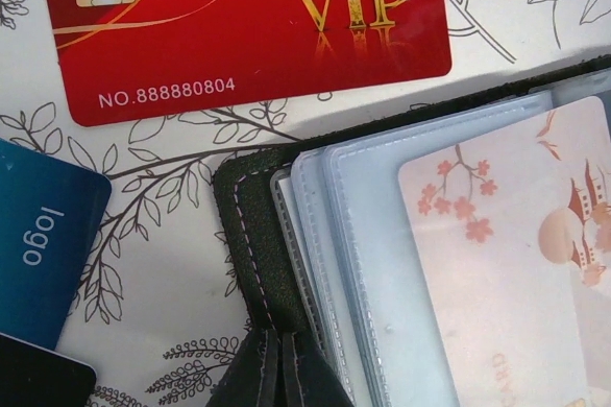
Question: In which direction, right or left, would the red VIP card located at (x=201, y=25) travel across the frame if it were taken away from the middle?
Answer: left

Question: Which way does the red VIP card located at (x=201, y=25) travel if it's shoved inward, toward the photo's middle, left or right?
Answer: right

